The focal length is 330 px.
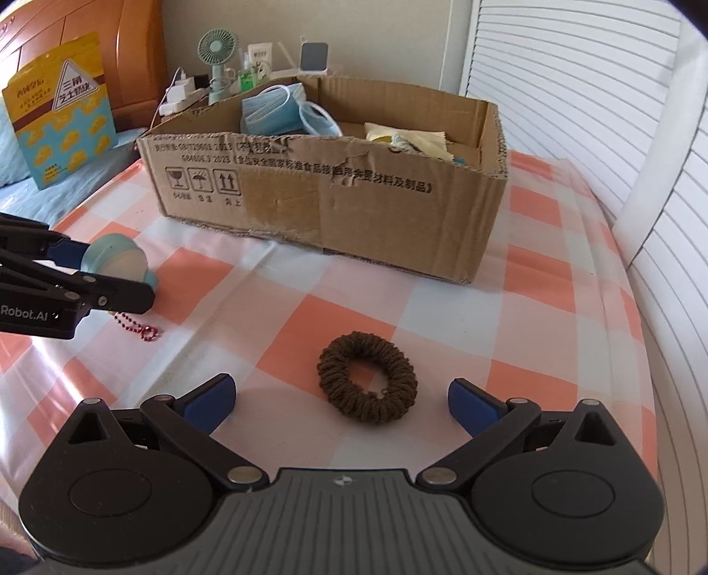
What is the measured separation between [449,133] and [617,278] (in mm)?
250

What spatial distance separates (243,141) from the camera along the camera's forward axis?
0.562ft

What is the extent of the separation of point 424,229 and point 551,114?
0.493m

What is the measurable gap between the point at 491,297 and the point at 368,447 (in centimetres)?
12.2

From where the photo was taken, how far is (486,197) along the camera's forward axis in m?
0.147

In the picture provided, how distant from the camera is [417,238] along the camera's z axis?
0.593ft

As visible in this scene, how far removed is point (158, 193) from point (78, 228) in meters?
0.122

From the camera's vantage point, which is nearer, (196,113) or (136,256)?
(136,256)

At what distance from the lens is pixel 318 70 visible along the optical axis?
2.031ft

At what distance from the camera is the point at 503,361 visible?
0.163 meters

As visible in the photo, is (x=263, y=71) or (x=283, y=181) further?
(x=263, y=71)

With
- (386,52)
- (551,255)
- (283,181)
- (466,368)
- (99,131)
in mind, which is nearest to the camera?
(466,368)

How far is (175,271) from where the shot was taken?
20.7 cm

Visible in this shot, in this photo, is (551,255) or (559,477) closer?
(559,477)

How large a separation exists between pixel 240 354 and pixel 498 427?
131 mm

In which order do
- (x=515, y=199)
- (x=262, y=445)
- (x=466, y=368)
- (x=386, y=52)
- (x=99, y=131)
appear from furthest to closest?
(x=386, y=52) → (x=99, y=131) → (x=515, y=199) → (x=466, y=368) → (x=262, y=445)

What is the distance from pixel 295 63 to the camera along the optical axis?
771 millimetres

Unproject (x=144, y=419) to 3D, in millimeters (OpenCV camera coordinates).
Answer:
(-54, 32, 73)

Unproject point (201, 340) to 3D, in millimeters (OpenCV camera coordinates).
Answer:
(-78, 21, 170)

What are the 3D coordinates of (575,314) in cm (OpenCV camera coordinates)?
(15.8, 0.8, 18.3)

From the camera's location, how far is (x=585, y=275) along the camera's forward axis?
0.210 meters

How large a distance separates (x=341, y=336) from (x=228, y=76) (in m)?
0.835

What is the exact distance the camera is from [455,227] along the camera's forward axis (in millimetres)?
166
